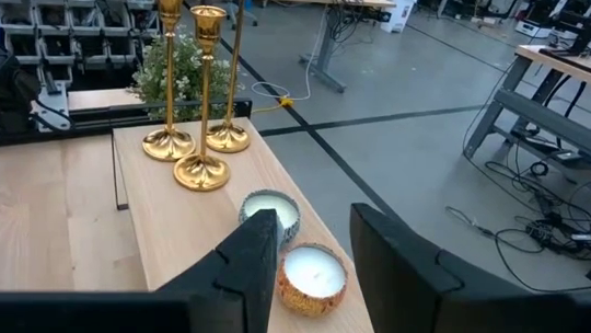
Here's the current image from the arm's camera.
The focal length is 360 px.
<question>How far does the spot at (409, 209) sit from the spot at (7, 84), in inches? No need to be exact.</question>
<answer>About 76 inches.</answer>
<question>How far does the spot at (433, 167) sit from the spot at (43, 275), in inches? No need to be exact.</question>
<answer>About 95 inches.</answer>
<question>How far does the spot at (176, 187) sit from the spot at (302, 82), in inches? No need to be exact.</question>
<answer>About 115 inches.</answer>
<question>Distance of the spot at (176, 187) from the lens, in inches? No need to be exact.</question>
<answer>About 16 inches.</answer>
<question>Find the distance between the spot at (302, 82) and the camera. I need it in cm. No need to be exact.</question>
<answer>About 320 centimetres.</answer>
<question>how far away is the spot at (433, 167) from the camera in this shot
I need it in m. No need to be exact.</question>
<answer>About 2.48 metres.</answer>
